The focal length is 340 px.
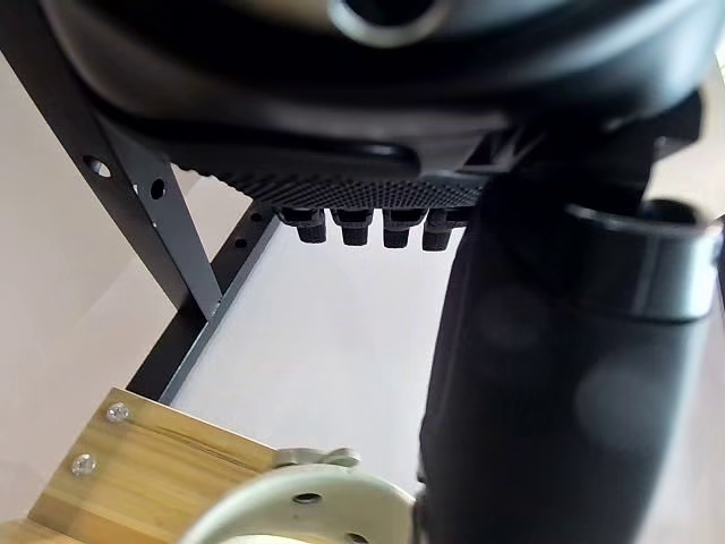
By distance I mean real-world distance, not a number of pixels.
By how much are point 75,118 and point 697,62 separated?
10.7cm

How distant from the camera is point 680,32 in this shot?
37mm

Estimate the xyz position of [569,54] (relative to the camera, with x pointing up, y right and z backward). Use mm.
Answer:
(28, 24, -41)

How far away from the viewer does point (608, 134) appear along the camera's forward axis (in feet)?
0.151

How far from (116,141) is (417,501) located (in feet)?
0.340

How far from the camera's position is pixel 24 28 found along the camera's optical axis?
62 mm

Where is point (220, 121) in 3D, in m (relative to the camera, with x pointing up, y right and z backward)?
(0.024, -0.022, -0.049)

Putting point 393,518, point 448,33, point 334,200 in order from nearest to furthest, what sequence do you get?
1. point 448,33
2. point 334,200
3. point 393,518

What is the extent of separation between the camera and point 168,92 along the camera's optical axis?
1.75 inches

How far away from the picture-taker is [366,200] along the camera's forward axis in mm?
71

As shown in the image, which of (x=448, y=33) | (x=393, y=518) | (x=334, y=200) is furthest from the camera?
(x=393, y=518)

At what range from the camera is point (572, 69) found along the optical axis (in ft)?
0.136

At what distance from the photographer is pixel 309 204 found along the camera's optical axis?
0.075 meters

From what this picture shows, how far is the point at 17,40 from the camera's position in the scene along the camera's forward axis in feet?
0.209

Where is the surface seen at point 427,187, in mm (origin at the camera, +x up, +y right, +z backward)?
(19, 10, -62)

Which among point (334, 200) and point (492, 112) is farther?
point (334, 200)

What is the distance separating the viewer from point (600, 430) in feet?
0.140

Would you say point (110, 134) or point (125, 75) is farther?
point (110, 134)

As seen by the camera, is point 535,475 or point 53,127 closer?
point 535,475

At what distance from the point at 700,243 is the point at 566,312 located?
1.7 centimetres

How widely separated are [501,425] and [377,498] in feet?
0.385

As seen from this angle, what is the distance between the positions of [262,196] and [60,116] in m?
0.045

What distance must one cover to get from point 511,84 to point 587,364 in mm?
37
